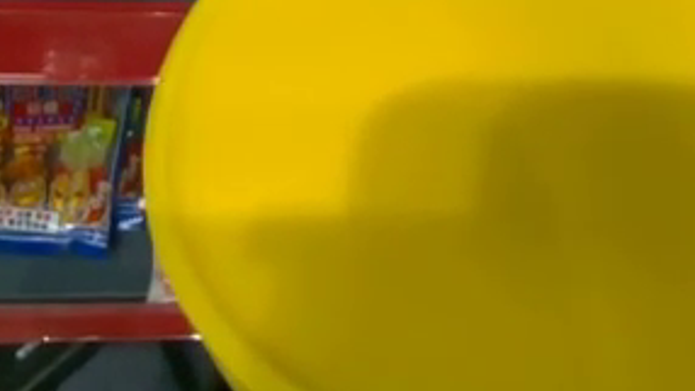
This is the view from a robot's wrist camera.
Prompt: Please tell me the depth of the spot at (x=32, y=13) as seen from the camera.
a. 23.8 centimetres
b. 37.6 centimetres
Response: b. 37.6 centimetres

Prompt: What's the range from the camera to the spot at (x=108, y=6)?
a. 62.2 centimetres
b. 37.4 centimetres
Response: b. 37.4 centimetres

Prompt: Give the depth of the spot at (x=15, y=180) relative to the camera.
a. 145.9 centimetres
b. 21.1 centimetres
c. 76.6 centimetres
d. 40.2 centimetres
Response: c. 76.6 centimetres

